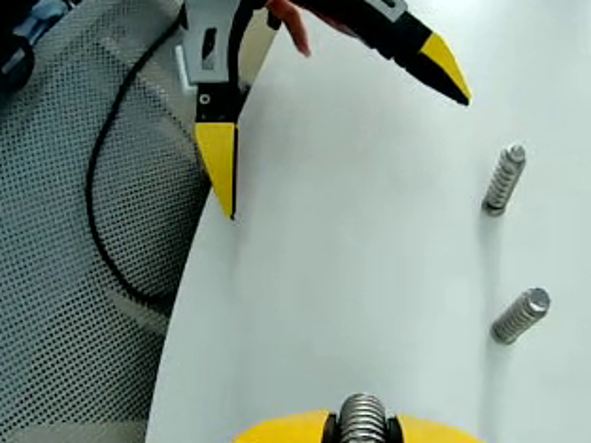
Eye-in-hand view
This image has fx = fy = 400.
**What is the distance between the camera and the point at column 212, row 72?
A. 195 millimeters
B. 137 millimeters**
A

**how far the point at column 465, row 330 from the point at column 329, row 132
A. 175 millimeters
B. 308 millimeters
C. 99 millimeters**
A

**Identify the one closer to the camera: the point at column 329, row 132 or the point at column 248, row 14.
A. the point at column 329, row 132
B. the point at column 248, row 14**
B

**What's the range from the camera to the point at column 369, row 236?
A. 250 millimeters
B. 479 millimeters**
A

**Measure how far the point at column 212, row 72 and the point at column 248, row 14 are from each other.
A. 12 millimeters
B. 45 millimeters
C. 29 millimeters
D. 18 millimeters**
B

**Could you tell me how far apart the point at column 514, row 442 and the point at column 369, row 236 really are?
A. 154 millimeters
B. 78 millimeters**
A

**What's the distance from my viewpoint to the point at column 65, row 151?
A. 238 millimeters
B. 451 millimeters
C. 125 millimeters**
A

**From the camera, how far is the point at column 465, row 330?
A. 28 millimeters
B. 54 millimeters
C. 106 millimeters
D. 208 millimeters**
D

